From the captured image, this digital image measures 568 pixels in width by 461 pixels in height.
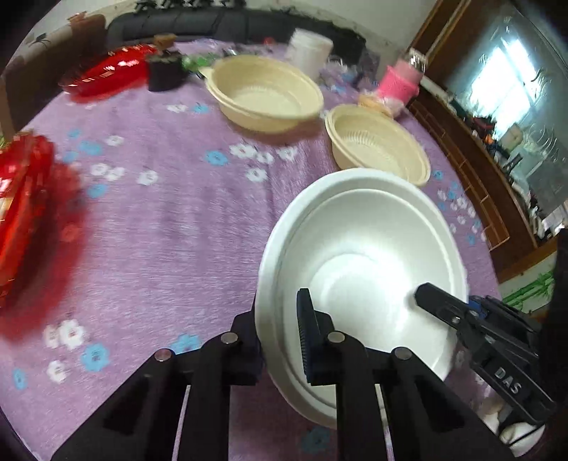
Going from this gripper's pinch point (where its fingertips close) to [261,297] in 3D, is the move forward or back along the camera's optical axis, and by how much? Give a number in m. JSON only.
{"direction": "back", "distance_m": 0.039}

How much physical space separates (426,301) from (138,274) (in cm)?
20.7

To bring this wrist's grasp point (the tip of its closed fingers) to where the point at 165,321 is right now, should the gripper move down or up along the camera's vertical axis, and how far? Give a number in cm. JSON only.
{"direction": "down", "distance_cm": 2.0}

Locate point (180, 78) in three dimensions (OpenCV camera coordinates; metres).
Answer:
(-0.158, -0.248, 0.244)

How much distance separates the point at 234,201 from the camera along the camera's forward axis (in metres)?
0.182

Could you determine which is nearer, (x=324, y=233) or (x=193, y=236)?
(x=324, y=233)

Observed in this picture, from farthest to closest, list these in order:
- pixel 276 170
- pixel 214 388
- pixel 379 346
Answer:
pixel 276 170
pixel 379 346
pixel 214 388

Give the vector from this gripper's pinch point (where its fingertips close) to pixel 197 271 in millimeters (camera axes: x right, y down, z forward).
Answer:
(-60, -12, 16)

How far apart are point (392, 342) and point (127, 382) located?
0.168m

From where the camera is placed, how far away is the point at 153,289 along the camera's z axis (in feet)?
0.425

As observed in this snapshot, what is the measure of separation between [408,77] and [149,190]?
51.7 centimetres

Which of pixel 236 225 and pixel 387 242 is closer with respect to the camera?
pixel 387 242

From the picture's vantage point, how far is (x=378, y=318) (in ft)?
0.488

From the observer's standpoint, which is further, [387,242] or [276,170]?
[276,170]

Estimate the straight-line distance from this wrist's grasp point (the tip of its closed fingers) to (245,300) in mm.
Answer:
31

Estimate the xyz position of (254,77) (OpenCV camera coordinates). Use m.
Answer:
(-0.040, -0.231, 0.249)

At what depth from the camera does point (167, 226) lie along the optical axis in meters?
0.154

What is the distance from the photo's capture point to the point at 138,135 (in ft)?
0.608

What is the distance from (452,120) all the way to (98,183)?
4.276 feet

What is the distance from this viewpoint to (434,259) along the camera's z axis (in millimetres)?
136

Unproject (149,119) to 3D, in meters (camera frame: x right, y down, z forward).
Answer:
(-0.162, -0.146, 0.201)

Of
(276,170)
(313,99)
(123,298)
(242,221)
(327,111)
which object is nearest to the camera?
(123,298)

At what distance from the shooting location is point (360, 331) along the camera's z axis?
5.61 inches

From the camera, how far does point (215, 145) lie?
207 mm

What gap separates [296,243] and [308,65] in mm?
411

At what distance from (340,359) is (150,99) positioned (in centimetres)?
35.3

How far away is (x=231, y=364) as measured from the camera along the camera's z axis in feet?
0.226
